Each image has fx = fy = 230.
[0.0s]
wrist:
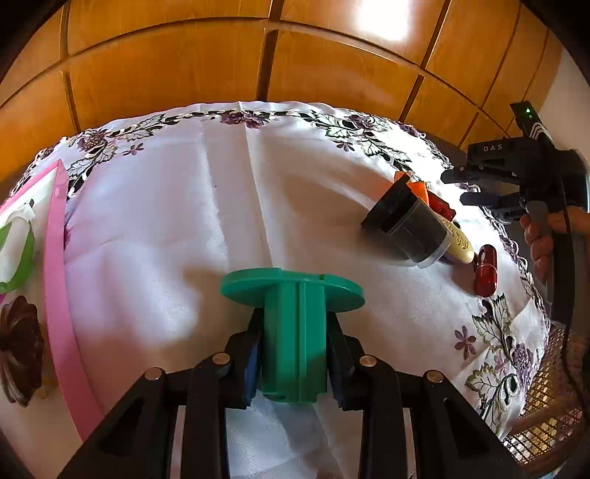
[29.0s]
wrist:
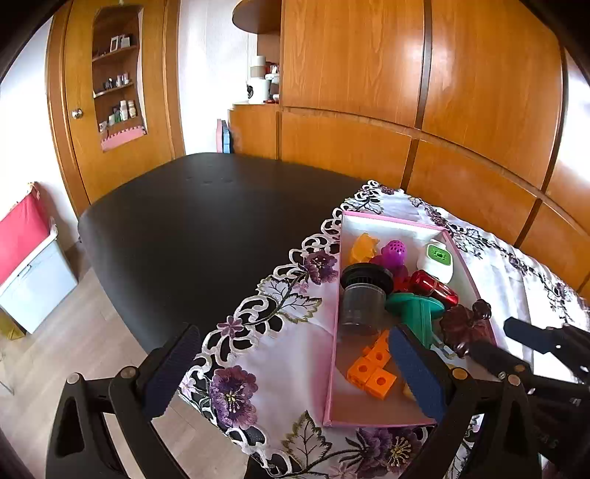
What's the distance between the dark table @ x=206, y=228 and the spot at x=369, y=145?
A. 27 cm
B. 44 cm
B.

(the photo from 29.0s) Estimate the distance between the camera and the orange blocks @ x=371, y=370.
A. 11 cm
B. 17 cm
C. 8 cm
B.

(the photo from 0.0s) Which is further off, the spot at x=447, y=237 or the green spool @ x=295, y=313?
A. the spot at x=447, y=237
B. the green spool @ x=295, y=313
A.

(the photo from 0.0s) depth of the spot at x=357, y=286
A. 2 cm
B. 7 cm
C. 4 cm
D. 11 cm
D.

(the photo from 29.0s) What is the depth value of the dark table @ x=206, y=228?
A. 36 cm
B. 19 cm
A.

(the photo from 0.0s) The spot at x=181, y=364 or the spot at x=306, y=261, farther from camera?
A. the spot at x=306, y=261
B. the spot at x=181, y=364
A.

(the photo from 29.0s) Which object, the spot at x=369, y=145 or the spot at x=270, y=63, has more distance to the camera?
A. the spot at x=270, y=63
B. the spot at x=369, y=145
A.

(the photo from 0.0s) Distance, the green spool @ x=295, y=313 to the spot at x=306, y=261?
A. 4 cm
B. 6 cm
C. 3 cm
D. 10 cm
B.

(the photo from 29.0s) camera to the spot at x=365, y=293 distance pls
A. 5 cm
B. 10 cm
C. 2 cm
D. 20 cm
D.

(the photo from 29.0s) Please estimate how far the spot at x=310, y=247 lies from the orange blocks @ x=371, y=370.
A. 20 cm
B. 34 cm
A.

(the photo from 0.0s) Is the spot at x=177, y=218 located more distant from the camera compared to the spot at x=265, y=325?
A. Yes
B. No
A.

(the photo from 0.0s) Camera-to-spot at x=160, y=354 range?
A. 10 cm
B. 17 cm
A.

